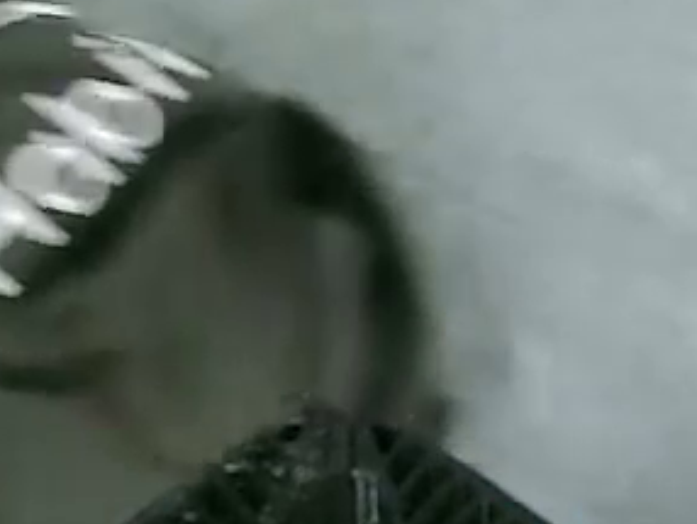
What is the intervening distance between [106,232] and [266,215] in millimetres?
35

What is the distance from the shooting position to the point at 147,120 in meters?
0.25

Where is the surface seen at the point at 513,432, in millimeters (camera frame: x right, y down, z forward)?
(41, 43, 274)

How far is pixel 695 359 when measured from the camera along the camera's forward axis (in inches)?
11.21

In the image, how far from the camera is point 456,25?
0.910ft

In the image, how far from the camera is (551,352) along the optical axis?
0.28 metres

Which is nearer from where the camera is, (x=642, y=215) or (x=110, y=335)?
(x=110, y=335)

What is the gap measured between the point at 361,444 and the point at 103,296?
128 mm

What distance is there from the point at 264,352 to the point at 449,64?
0.09m

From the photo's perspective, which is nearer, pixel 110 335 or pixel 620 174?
pixel 110 335

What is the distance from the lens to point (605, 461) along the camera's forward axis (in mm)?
278

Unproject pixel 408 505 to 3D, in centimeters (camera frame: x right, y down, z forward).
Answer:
(0.6, 2.6, 11.6)

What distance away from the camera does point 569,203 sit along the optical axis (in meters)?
0.28

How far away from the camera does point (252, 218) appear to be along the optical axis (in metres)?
0.25

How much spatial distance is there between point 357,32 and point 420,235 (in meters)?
0.05

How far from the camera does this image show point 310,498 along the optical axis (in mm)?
119

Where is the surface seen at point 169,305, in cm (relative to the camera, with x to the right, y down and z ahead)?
(-3.9, 1.0, 24.3)

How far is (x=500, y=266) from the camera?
0.28 m

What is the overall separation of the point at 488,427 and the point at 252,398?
2.56 inches
